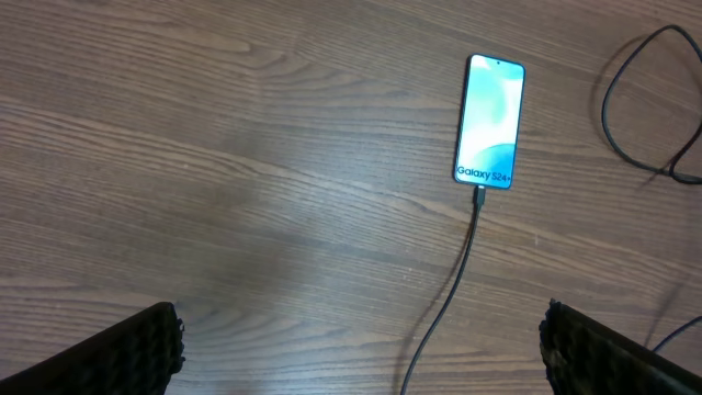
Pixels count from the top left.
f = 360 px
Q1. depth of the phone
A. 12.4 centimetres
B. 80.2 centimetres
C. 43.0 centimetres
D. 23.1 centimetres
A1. C

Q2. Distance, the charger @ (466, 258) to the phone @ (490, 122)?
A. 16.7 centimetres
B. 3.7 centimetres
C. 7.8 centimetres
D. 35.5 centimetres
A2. A

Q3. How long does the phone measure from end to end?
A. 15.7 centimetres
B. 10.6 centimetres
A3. A

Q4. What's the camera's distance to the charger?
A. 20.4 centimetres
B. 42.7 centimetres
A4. B

